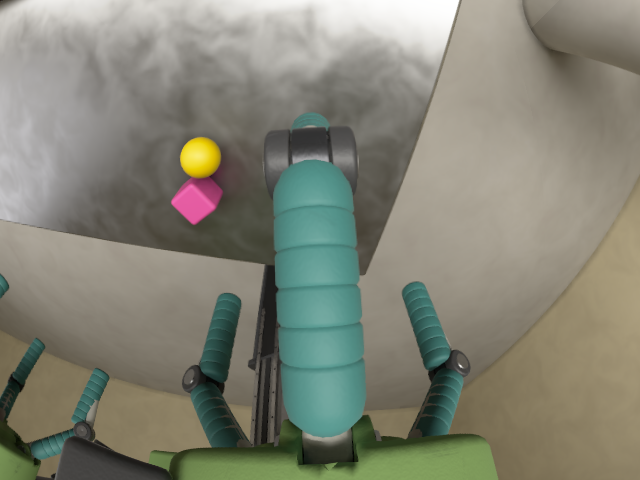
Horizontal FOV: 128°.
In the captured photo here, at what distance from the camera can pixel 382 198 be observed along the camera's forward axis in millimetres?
416

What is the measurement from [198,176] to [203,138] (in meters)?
0.048

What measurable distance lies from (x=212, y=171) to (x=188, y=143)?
0.048m

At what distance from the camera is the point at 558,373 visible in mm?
1880

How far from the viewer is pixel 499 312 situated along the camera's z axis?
2139mm

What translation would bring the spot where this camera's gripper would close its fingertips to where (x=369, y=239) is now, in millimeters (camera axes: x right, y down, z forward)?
(82, -7, 332)

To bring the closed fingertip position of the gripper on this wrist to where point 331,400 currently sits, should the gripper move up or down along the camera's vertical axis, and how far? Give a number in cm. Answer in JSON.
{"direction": "down", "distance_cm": 1.7}

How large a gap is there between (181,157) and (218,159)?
0.048 meters

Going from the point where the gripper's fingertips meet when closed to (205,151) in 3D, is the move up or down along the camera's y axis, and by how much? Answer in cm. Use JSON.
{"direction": "up", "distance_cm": 11.3}

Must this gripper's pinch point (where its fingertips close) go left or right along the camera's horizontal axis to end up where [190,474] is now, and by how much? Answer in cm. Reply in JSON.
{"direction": "left", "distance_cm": 2.2}

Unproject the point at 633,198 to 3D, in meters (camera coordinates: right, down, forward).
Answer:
(2.616, -0.346, 1.332)

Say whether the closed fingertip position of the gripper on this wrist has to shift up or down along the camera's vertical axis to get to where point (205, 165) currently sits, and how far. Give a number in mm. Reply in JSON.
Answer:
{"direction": "up", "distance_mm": 96}

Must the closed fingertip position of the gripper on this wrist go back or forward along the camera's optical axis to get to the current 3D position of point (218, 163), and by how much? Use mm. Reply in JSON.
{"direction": "forward", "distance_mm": 205}

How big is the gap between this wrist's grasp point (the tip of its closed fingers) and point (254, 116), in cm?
27.0

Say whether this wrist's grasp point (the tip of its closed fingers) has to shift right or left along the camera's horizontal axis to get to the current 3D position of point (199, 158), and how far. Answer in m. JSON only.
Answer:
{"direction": "left", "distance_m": 0.143}

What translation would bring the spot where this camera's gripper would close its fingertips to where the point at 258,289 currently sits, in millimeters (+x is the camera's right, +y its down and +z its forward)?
(-391, 309, 1646)

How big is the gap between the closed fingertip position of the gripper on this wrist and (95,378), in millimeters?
184

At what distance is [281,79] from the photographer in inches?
12.01

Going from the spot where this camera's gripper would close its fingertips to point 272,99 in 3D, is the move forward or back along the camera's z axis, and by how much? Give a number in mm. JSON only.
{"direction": "forward", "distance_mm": 188}

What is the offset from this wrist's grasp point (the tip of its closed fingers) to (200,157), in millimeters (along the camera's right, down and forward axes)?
(-142, -105, 180)
